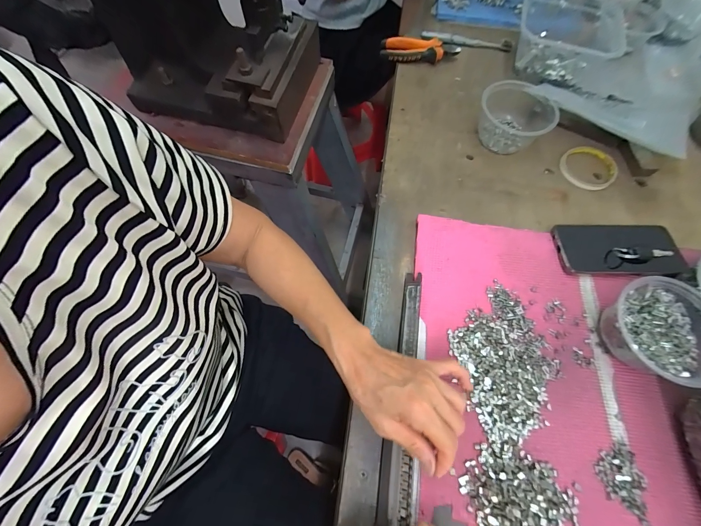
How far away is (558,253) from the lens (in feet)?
1.354

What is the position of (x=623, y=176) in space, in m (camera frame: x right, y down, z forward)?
(0.443, -0.140, 0.481)

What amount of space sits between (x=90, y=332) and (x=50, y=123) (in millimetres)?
125

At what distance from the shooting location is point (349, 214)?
118.5cm

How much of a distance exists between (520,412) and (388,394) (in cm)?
17.1

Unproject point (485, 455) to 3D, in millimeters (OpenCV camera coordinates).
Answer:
(142, 202, 312)

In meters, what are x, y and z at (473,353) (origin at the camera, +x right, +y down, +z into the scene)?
(0.145, 0.107, 0.352)

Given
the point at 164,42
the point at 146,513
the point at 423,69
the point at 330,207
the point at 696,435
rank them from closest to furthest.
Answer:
the point at 696,435 < the point at 146,513 < the point at 164,42 < the point at 423,69 < the point at 330,207

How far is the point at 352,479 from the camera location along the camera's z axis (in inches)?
12.37

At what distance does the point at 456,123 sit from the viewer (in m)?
0.518

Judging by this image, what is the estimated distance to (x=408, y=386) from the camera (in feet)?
0.873

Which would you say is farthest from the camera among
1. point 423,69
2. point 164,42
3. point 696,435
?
point 423,69

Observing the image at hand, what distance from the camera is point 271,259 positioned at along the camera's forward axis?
0.338 metres

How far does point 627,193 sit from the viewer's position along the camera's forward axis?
47.0cm

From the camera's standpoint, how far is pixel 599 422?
33.0 cm

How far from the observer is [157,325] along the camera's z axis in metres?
0.232

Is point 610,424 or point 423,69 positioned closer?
point 610,424

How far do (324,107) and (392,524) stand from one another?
0.764m

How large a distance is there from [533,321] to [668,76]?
615 millimetres

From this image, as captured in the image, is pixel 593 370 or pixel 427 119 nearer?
pixel 593 370

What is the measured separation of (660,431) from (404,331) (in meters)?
0.298

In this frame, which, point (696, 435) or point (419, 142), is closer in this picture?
point (696, 435)

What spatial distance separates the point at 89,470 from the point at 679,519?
0.535 meters
